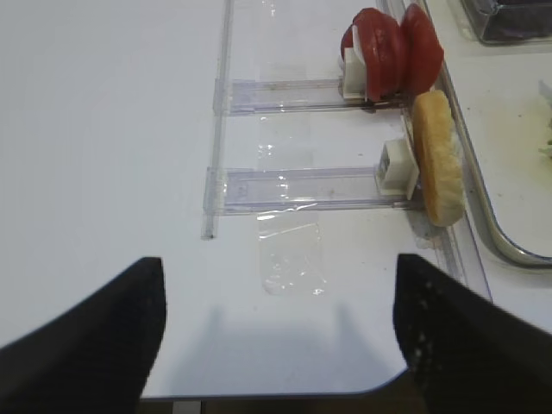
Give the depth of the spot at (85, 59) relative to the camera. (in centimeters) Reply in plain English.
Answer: The spot at (85, 59) appears at a camera distance of 42.6 centimeters.
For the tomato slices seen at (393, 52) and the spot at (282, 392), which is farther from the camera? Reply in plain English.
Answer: Of the tomato slices seen at (393, 52) and the spot at (282, 392), the camera is farther from the tomato slices seen at (393, 52).
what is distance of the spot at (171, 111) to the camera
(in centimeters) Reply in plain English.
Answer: From where the picture was taken, the spot at (171, 111) is about 38.1 centimeters away.
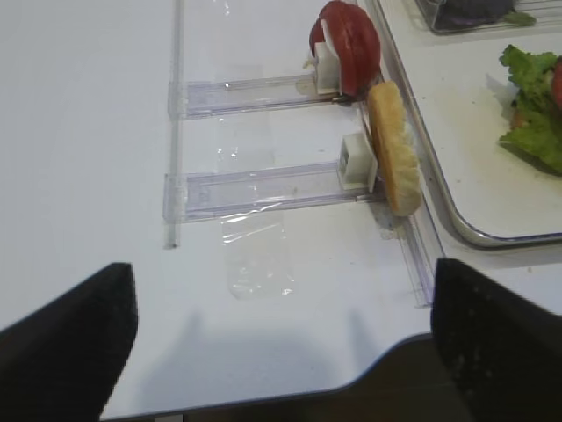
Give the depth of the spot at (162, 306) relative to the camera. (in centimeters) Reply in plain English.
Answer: The spot at (162, 306) appears at a camera distance of 28.1 centimeters.
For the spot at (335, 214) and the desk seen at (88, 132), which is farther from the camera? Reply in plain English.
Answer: Of the spot at (335, 214) and the desk seen at (88, 132), the camera is farther from the desk seen at (88, 132).
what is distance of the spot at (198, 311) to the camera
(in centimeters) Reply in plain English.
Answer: From where the picture was taken, the spot at (198, 311) is about 27.9 centimeters away.
